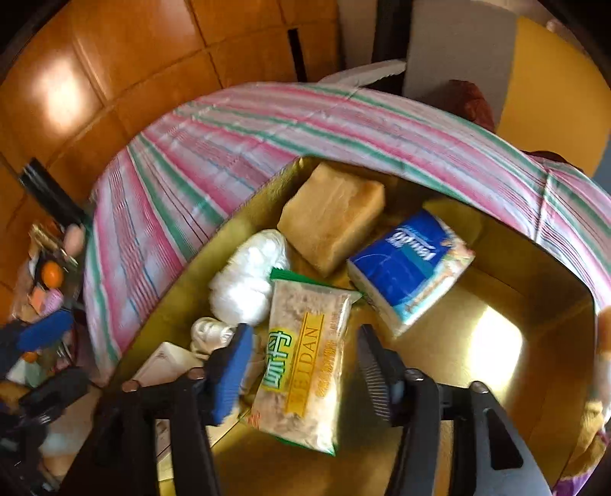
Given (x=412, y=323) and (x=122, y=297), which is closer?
(x=412, y=323)

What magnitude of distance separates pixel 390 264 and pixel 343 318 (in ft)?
0.13

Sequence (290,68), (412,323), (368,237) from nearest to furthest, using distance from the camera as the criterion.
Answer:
(412,323), (368,237), (290,68)

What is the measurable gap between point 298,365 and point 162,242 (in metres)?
0.21

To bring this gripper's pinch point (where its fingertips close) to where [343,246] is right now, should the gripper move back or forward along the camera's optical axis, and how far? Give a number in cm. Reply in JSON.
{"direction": "forward", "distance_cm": 2.2}

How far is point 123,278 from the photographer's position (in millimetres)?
214

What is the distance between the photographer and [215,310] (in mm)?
137

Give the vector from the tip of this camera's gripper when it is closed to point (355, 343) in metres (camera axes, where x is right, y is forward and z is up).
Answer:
(0.031, 0.011, -0.012)

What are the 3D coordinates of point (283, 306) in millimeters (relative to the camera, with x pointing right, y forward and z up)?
(-12, 135, -23)

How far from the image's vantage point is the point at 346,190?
15.7 centimetres

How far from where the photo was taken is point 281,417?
107 millimetres

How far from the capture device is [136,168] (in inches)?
14.53

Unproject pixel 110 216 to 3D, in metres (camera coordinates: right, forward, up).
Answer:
(-0.329, 0.293, 0.086)

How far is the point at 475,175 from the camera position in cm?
20.1

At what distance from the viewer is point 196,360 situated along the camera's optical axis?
0.359 ft

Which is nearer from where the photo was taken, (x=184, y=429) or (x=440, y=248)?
(x=184, y=429)

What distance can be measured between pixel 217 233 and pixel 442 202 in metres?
0.15

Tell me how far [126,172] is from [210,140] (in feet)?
0.76

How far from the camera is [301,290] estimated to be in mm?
139

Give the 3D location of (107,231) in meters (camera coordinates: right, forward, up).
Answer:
(-0.312, 0.272, 0.055)

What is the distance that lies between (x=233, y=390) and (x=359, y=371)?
0.08 meters

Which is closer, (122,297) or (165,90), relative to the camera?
(122,297)

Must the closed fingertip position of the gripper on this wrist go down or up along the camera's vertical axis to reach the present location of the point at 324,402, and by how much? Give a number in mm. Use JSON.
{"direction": "down", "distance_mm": 33}

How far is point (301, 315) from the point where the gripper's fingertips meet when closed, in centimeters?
1.0

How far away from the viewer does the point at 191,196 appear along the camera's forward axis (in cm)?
26.1

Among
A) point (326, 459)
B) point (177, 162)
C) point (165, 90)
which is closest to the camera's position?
point (326, 459)
